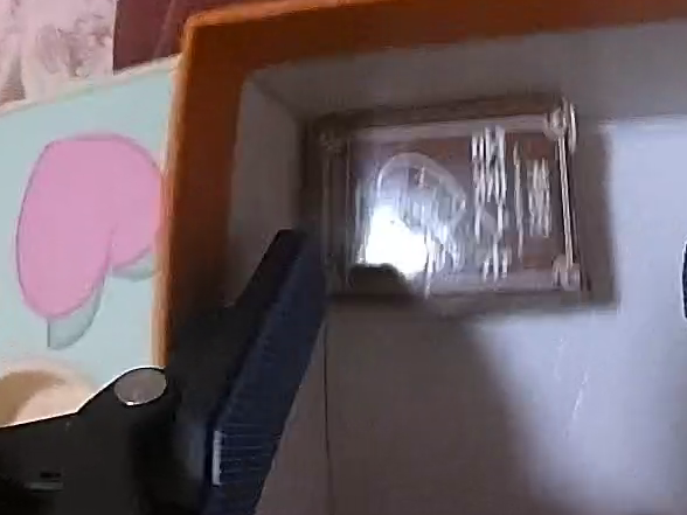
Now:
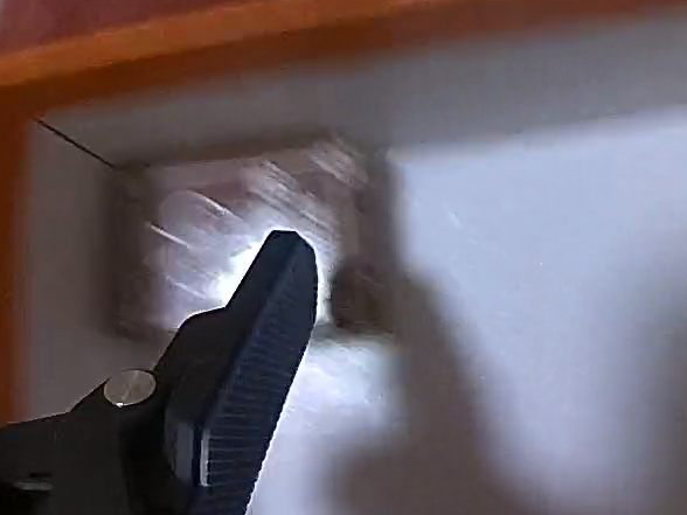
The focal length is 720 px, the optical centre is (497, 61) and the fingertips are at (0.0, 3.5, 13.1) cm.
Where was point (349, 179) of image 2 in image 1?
[567, 142]
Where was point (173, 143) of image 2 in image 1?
[375, 100]
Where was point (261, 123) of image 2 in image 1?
[468, 85]
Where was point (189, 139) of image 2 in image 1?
[393, 97]
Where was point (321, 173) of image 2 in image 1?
[542, 135]
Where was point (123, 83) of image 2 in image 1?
[324, 42]
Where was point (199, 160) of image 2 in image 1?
[402, 118]
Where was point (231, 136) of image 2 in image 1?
[438, 96]
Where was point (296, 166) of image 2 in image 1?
[510, 127]
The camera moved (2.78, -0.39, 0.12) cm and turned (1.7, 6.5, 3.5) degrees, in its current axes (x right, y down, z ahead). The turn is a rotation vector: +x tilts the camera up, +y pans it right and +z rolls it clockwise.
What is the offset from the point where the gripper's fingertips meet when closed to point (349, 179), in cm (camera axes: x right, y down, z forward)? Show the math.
Same point in image 1: (567, 142)
Lens distortion: small
With the camera's turn undone = (567, 142) rotated by (-1.7, -6.5, -3.5) degrees = (491, 161)
Shift in x = 491 − 349 = 142 px
Pixels from centre = 491 − 497 = -6 px
Depth = (focal length × move right − pixels from centre × move ahead) ÷ shift = (720 × 2.78 − (-6) × 0.12) ÷ 142 = (2001.6 − (-0.72)) ÷ 142 = 2002.32 ÷ 142 = 14.1 cm
Right of the camera = (x − centre x) × depth ÷ focal length = (349 − 497) × 14.1 ÷ 720 = -2.9 cm
Down from the camera = (y − centre y) × depth ÷ focal length = (179 − 61) × 14.1 ÷ 720 = 2.3 cm
Offset = (right, down, depth) − fingertips = (-2.9, 2.3, 14.1) − (0.0, 3.5, 13.1) = (-2.9, -1.2, 1.0) cm
Would the fingertips close on that exact spot? maybe
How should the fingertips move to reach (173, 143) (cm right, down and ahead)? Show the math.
Same point in image 1: (375, 100)
Lens distortion: too large to triangulate
Depth by eye ≈ 13.2 cm
Right of the camera ≈ -6.4 cm
Down from the camera ≈ 1.6 cm
Offset = (right, down, depth) − fingertips = (-6.4, 1.6, 13.2) − (0.0, 3.5, 13.1) = (-6.4, -1.9, 0.1) cm
Would the fingertips close on that exact spot? no
